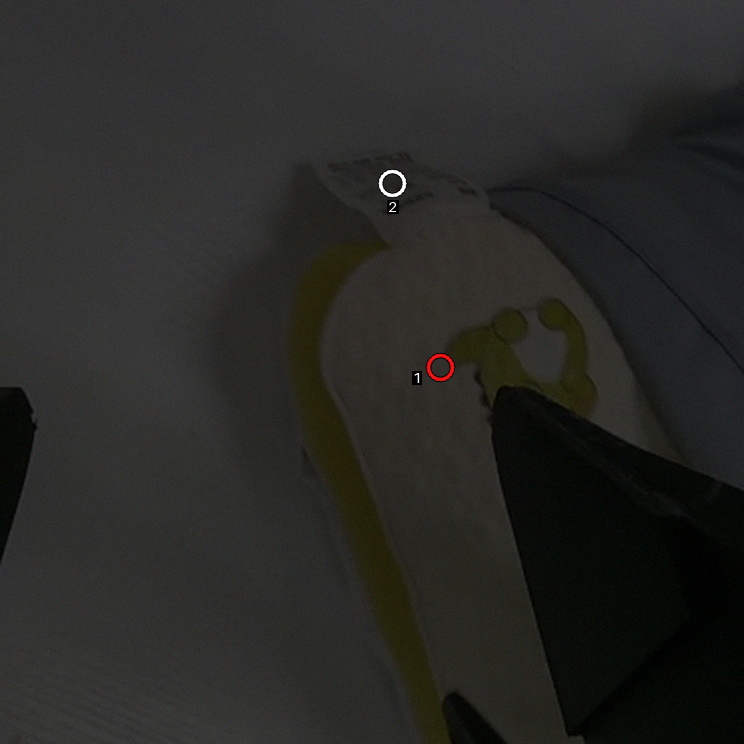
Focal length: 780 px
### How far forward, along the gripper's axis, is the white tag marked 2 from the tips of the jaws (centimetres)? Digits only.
15.0

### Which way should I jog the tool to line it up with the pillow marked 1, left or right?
right

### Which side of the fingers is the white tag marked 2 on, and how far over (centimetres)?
right by 4.9

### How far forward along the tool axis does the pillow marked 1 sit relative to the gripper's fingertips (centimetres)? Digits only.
7.0

